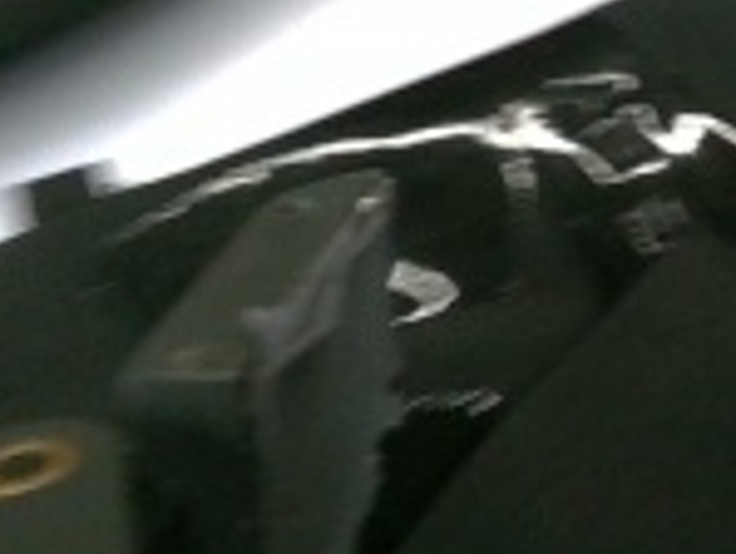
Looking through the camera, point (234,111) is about 144mm away.
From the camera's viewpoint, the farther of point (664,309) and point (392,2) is point (392,2).
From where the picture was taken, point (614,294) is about 107mm away.
